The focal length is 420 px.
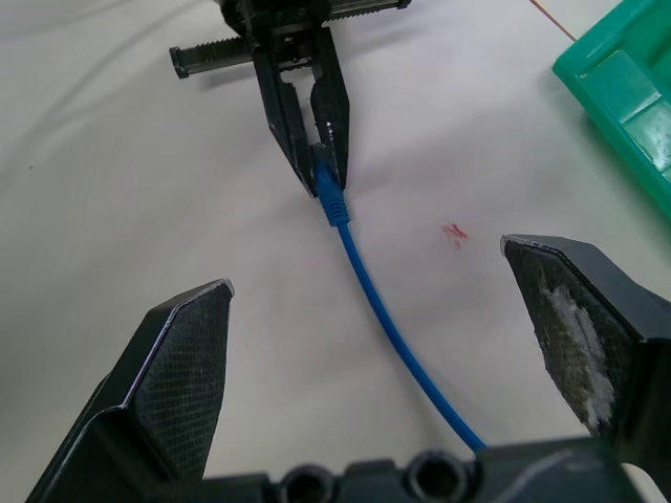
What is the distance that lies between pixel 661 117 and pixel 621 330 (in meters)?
0.20

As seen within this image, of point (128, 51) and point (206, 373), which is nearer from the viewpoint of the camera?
point (206, 373)

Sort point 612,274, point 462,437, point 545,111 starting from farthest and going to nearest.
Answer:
point 545,111, point 462,437, point 612,274

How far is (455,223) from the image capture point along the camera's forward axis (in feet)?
0.66

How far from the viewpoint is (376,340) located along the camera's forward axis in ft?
0.59

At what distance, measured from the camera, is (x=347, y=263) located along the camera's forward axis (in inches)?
7.69

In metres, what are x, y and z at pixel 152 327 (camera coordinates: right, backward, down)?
(-0.031, -0.073, 0.013)

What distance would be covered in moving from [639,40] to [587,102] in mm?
33

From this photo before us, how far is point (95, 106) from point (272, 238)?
0.14 meters

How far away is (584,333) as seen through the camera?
0.07 metres

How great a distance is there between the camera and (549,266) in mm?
80

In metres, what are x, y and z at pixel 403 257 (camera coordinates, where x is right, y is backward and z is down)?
(0.034, -0.192, 0.003)

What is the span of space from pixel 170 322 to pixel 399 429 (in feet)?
0.41

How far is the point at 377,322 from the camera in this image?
184 mm

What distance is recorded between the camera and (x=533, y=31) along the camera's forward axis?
25.0cm

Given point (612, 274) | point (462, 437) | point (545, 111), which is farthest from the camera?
point (545, 111)

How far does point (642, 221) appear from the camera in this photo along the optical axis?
20.8cm

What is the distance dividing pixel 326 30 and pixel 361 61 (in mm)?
40

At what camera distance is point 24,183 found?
22.9cm

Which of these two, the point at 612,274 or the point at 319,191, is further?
the point at 319,191

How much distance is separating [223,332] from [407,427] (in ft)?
0.34

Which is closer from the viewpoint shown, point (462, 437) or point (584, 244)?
point (584, 244)

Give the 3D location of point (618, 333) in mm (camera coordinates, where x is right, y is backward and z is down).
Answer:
(43, -62, 12)
